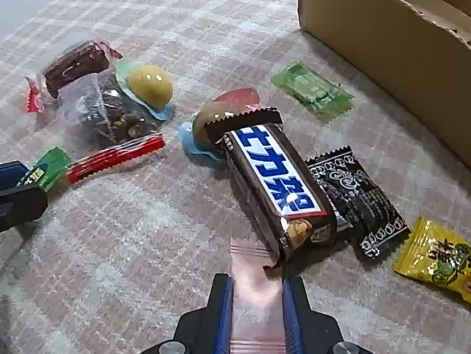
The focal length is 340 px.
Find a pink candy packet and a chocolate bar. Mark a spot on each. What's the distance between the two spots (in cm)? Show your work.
Pink candy packet: pixel (258, 322), depth ≈ 11.7 cm
Chocolate bar: pixel (292, 211), depth ≈ 12.4 cm
Difference in the image plane ≈ 4.2 cm
Depth difference = 12.4 - 11.7 = 0.7 cm
Straight-line distance = sqrt(difference in the image plane^2 + depth difference^2) = sqrt(4.2^2 + 0.7^2) = 4.3 cm
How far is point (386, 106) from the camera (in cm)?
17.8
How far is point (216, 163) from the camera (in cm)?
16.5
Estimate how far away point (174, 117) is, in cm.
18.5
